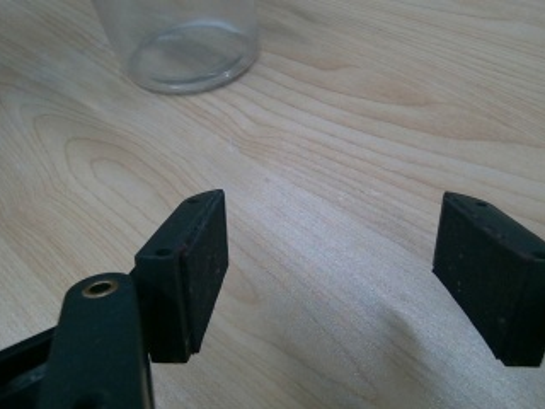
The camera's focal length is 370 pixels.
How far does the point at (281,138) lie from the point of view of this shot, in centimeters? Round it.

17

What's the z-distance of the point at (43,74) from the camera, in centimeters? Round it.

22

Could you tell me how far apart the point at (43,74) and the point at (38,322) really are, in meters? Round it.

0.15

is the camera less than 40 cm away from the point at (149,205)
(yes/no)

yes

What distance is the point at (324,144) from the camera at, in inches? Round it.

7

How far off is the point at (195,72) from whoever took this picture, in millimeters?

189

